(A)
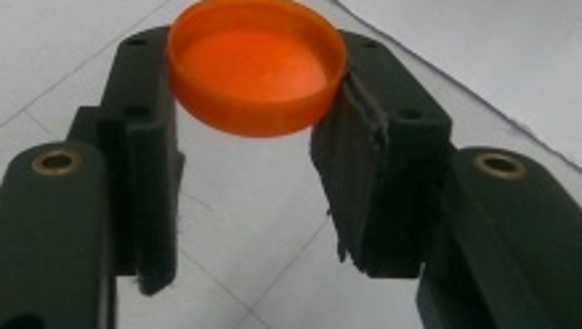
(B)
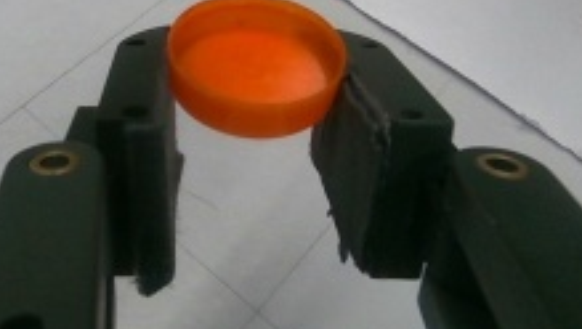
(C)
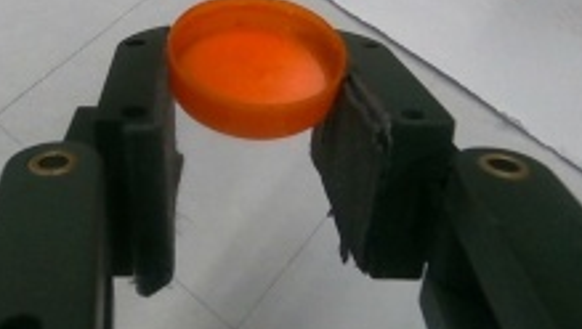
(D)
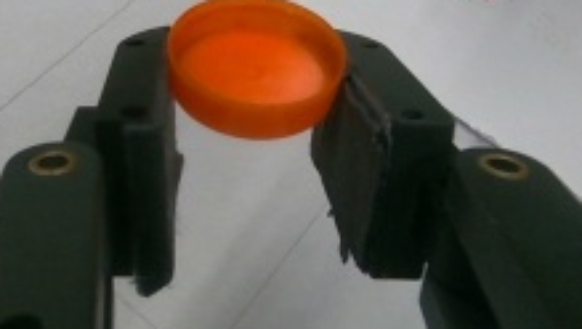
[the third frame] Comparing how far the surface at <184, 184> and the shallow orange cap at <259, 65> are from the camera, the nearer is the shallow orange cap at <259, 65>.
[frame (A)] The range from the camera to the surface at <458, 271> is 8.3 centimeters.
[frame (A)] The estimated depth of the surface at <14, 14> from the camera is 18.6 centimeters.
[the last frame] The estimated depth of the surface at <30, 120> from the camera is 16.0 centimeters.
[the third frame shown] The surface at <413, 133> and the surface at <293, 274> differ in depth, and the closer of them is the surface at <413, 133>.
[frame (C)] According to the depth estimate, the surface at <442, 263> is 6.9 centimeters from the camera.
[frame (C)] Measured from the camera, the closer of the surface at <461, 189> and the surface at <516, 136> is the surface at <461, 189>.
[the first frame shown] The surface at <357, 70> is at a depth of 10.1 centimeters.
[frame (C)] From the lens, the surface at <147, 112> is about 7.0 centimeters away.
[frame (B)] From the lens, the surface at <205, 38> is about 10.6 centimeters away.
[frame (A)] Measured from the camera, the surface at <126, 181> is 8.1 centimeters away.
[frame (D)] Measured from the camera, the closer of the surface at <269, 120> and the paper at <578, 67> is the surface at <269, 120>.
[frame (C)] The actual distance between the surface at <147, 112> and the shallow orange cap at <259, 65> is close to 1.9 centimeters.
